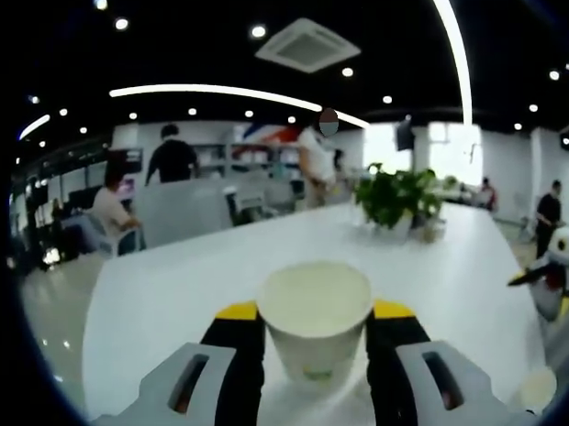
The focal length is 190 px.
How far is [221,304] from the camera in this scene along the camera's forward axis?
38.4cm

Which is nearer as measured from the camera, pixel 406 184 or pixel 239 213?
pixel 406 184

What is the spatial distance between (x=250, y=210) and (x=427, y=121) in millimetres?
5346

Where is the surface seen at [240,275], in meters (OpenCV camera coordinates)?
(-0.123, 0.170, 0.513)

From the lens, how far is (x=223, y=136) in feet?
16.200

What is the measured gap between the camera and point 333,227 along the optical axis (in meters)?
0.894

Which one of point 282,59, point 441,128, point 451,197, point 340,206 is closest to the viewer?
point 340,206

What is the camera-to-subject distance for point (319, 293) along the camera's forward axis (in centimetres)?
9.4

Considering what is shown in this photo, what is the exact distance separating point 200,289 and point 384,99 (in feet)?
14.784

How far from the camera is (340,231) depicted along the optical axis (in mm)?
831

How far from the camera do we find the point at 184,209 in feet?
2.712

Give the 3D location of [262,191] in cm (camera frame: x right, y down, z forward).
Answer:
(-33.9, -32.9, 291.8)

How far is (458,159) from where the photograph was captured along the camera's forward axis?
3.515 meters

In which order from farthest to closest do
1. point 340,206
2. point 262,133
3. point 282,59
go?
point 262,133 → point 282,59 → point 340,206

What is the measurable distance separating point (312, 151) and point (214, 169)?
4.017m

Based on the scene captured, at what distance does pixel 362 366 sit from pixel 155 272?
610 mm

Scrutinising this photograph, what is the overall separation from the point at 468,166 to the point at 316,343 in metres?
5.872

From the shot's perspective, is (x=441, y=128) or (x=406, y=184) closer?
(x=406, y=184)

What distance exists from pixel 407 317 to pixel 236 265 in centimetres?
55.6

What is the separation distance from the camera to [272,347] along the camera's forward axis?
0.878 ft

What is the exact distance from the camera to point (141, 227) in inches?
27.13

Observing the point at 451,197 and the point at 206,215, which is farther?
the point at 451,197

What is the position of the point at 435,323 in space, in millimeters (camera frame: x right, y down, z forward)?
(282, 214, 244)
